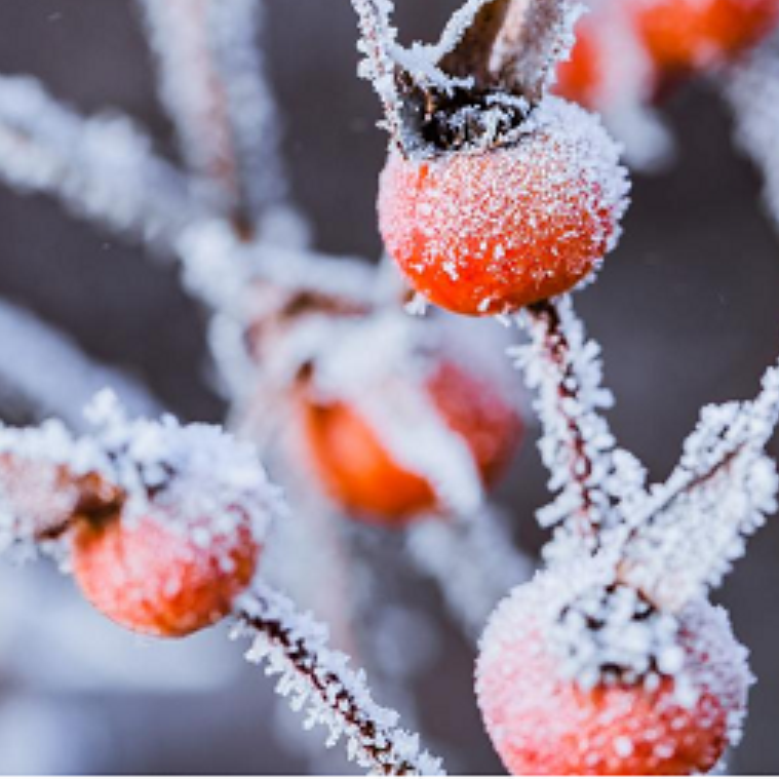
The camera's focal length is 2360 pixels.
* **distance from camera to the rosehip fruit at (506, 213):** 13.4 centimeters.
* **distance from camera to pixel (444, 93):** 13.3 centimeters.
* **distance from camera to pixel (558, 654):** 13.8 centimeters.
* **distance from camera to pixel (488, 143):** 13.4 centimeters.
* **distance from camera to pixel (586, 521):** 14.0 centimeters.
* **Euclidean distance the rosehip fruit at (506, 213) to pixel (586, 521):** 1.9 centimeters.
